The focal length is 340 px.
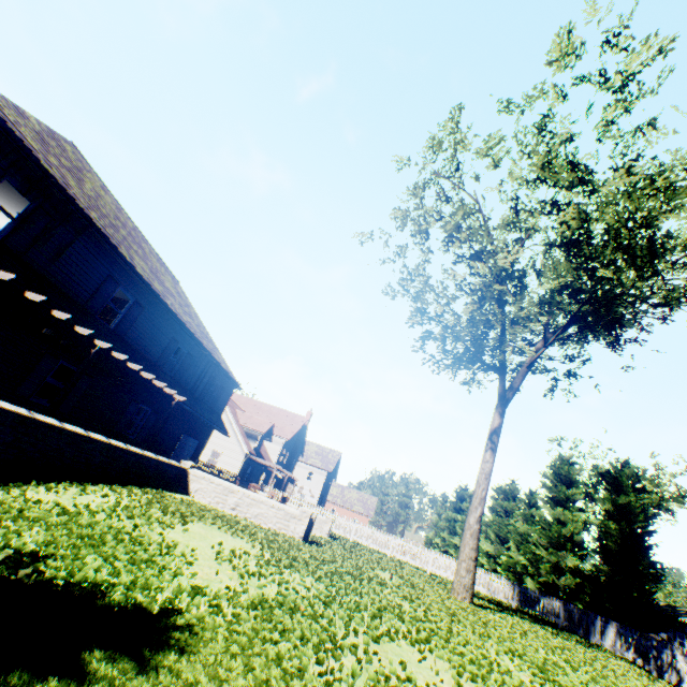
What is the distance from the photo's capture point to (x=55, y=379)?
12.9 metres

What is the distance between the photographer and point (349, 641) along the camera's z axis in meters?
5.09

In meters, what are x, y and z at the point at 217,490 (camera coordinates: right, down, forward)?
(-4.68, 5.44, 12.76)

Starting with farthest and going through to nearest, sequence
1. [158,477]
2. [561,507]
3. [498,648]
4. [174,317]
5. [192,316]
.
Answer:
[561,507] > [192,316] > [174,317] > [158,477] > [498,648]

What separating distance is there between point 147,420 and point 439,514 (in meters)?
70.7

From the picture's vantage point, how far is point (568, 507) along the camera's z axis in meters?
30.5

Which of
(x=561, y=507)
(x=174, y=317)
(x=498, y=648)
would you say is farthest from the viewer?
(x=561, y=507)

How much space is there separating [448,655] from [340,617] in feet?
6.18

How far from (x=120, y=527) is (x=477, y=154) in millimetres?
20847

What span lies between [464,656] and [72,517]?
23.3 feet

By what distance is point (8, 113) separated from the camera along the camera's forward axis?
9570mm

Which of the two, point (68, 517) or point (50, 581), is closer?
point (50, 581)

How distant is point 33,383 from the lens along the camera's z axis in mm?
11781

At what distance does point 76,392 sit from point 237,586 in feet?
38.9

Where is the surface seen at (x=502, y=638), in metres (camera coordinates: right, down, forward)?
(3.79, 7.01, 8.17)

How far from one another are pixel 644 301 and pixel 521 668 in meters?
17.6

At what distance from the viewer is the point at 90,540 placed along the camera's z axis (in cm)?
520

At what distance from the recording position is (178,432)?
20516mm

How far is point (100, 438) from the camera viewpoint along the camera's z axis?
8797 mm

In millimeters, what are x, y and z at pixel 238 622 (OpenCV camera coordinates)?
(-1350, 3592, 4430)

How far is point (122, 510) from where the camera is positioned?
7234 mm

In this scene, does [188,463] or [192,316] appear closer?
[188,463]

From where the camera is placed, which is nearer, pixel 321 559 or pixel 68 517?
pixel 68 517
